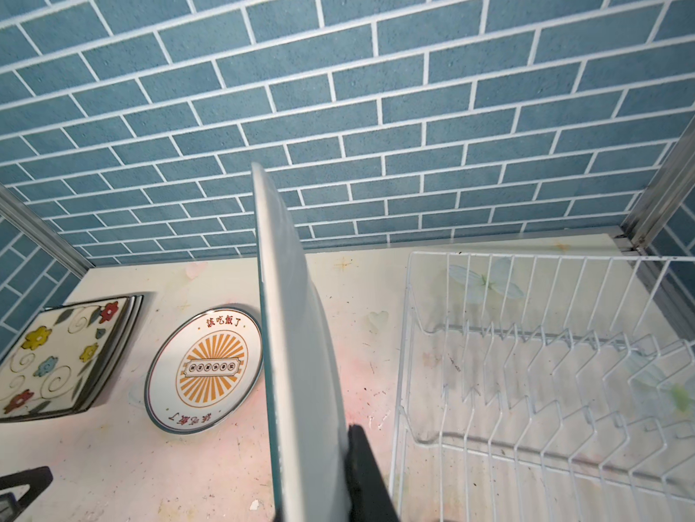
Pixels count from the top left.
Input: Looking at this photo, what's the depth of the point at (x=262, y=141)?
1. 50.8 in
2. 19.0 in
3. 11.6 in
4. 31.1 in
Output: 2
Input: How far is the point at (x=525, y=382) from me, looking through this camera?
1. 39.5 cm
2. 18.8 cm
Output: 1
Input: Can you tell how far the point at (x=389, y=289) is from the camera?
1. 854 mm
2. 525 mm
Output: 2
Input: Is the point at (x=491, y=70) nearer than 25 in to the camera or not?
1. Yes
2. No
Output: 1
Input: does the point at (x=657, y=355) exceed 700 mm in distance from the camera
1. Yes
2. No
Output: 2
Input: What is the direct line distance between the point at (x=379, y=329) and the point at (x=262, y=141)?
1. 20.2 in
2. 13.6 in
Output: 2
